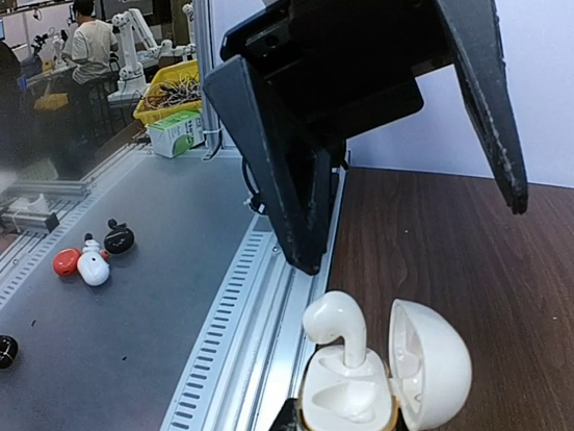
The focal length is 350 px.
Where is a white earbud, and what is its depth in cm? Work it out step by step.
Pixel: (334, 315)
Opposite edges: (315, 302), (365, 353)
Span in pixels = sqrt((365 - 315)^2 + (353 - 302)^2) = 71 px
Real span ≈ 2.1 cm
Distance from the camera = focal length * real span / span in pixels = 350 * 2.1 / 71 = 10.4 cm
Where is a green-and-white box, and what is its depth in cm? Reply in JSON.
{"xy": [177, 133], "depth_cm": 70.1}
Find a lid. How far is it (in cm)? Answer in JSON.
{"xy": [428, 354], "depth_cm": 6.5}
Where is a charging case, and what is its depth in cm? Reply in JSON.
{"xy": [349, 408], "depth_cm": 7.3}
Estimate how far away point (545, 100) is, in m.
0.61
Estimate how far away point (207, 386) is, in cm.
30.1
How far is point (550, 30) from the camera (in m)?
0.53
